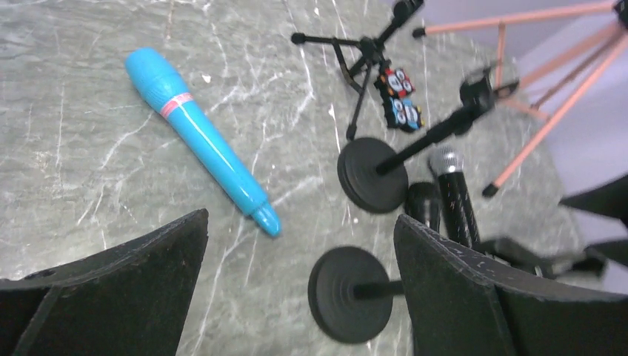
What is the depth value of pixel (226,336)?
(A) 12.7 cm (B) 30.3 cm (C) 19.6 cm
B

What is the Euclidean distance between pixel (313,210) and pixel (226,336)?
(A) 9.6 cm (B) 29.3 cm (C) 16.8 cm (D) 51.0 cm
C

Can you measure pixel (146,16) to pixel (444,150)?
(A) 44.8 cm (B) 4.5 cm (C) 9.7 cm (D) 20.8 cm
A

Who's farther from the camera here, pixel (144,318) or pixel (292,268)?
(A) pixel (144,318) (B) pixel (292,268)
B

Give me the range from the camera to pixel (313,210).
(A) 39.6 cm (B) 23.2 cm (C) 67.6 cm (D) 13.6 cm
A

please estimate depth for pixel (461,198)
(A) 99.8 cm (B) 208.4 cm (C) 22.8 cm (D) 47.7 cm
D

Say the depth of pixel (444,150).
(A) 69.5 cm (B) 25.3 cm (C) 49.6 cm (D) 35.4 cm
C

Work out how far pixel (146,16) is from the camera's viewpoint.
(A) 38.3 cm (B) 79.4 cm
A

